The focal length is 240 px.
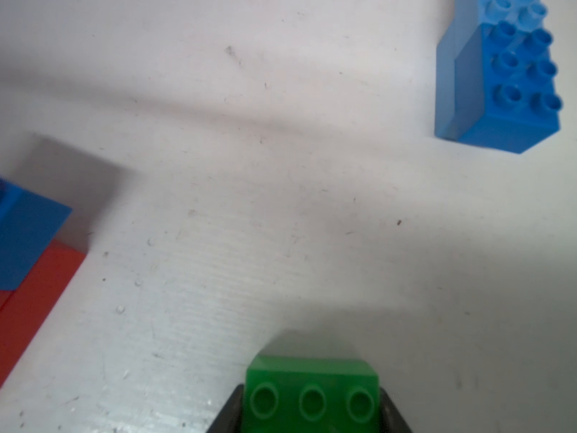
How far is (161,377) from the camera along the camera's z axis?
0.332 ft

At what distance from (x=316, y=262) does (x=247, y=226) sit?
3.3cm

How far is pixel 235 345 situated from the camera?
10.1cm

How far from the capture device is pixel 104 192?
11.2cm

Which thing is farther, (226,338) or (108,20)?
(108,20)

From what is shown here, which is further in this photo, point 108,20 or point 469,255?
point 108,20

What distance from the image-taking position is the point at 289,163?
110 millimetres

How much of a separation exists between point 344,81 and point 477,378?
0.136 metres

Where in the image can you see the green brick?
(312,389)

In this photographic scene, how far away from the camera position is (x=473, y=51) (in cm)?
9.4

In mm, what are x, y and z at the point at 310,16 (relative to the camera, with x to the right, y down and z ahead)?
(11, -93, 120)

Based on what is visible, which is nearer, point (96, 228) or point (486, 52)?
point (486, 52)

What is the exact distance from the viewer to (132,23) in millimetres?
122

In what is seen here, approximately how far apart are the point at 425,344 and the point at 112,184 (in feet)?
0.488

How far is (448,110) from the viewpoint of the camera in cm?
10.3

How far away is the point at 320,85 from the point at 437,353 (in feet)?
0.404

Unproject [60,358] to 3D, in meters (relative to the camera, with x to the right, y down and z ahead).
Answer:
(-0.089, 0.052, 0.104)

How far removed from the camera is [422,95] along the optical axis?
11.2 centimetres
